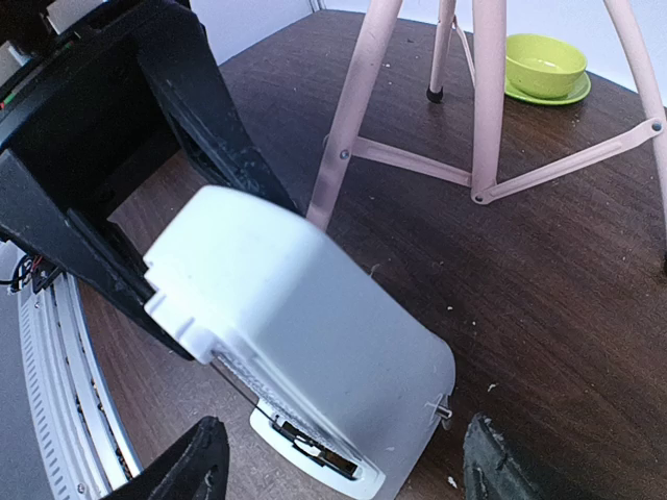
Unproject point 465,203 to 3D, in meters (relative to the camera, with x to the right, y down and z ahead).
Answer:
(0.113, -0.039, 0.300)

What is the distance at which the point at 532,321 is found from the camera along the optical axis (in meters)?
0.228

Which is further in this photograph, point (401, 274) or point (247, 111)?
point (247, 111)

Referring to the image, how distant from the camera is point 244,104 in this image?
50.0 cm

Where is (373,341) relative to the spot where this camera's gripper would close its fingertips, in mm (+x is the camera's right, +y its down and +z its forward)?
(7, -32, -8)

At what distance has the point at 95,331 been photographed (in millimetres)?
318

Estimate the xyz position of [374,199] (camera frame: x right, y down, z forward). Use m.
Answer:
(0.034, -0.045, 0.328)

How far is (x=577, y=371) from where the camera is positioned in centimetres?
19.8

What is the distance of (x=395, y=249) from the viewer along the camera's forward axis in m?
0.291

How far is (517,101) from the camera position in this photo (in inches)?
14.41

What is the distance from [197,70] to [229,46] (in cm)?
72.4

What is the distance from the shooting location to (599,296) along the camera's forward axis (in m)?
0.221

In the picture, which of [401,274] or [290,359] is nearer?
[290,359]

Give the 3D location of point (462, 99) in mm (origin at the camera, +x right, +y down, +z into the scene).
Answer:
(150, -181, 388)

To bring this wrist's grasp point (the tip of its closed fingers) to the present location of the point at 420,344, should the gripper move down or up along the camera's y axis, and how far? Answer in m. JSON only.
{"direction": "up", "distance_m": 0.024}

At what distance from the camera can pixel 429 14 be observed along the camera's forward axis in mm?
549

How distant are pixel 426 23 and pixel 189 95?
62.7 centimetres

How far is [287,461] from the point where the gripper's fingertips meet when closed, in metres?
0.158

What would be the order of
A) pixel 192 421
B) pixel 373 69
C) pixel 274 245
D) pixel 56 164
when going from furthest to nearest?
pixel 192 421, pixel 373 69, pixel 56 164, pixel 274 245

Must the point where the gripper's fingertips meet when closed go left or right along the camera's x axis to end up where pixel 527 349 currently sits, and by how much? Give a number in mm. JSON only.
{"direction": "right", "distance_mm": 131}

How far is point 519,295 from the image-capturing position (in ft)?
0.794

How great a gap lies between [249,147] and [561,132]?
372 millimetres

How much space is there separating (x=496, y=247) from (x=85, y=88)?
0.282 meters

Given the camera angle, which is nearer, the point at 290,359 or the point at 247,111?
the point at 290,359

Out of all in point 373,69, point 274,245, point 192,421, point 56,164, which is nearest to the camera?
point 274,245

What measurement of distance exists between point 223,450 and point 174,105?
0.099 metres

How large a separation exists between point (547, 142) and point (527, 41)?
16.5 cm
